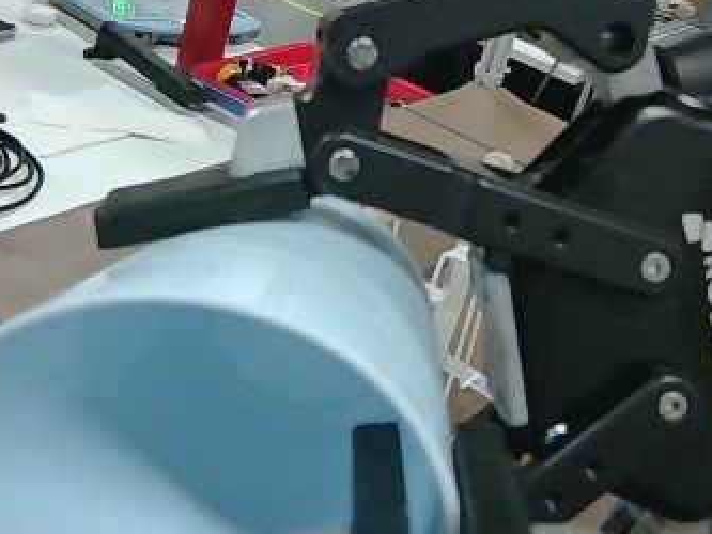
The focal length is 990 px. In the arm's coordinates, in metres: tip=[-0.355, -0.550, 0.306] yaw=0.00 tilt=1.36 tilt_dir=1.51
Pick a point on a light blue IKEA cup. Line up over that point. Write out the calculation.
Light blue IKEA cup: at (155, 421)
Spot straight below the gripper: below the image
Gap right in the image ≈ -0.049 m
Gap up in the image ≈ 0.035 m
Image right, in the arm's axes = (cos(yaw), sin(yaw)) = (cos(0.00), sin(0.00)) = (1.000, 0.000)
Image up, in the arm's axes = (-sin(yaw), cos(yaw)) = (0.000, 1.000)
Move = gap right × image right + gap up × image up = -0.049 × (1.000, 0.000) + 0.035 × (0.000, 1.000) = (-0.049, 0.035) m
New position = tip + move = (-0.355, -0.550) + (-0.049, 0.035) = (-0.404, -0.515) m
Distance to move = √((-0.049)² + 0.035²) = 0.060 m
Already lined up (within 0.02 m)? 0.060 ≥ 0.02, so no
